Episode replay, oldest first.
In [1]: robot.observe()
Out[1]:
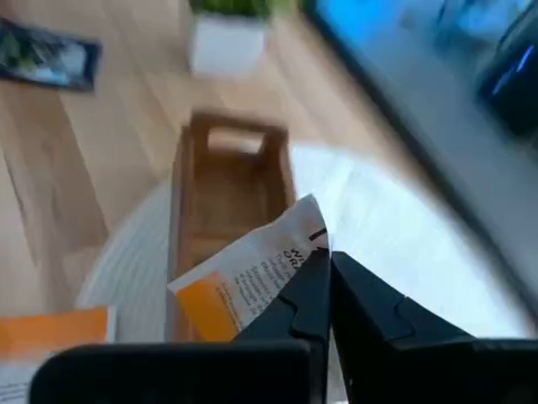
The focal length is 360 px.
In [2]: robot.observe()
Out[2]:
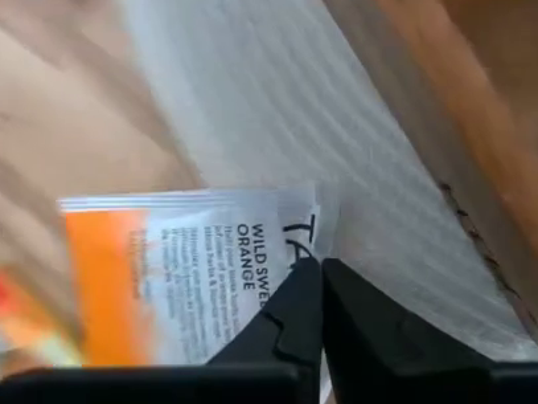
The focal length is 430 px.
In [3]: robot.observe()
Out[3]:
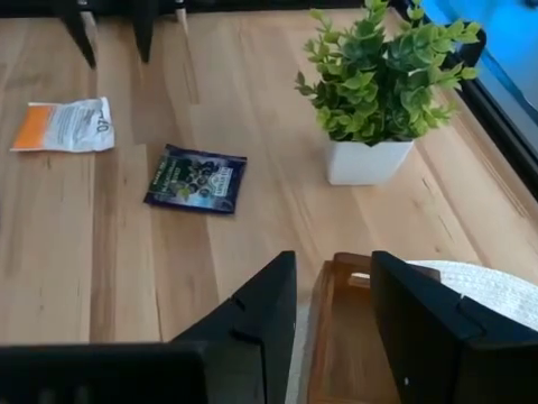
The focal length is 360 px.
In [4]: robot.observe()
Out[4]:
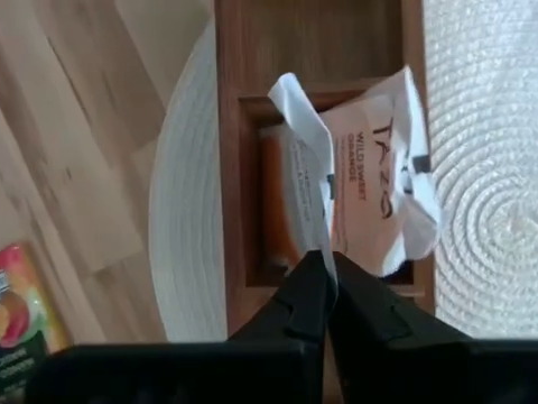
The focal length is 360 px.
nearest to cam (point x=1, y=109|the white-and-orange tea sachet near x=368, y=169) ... The white-and-orange tea sachet near x=368, y=169.
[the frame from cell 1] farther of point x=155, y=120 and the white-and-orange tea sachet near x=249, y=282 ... Point x=155, y=120.
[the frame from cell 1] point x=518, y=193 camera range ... 2.114 metres.
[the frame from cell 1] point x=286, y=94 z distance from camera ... 0.402 metres.
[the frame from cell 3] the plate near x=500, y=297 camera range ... 0.281 metres.
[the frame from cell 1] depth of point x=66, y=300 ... 0.222 metres.
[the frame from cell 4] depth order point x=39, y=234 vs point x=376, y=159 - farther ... Point x=39, y=234.
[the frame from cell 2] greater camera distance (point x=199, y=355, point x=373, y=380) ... Point x=199, y=355.
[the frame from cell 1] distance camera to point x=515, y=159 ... 2.314 metres.
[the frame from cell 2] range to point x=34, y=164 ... 0.147 metres.
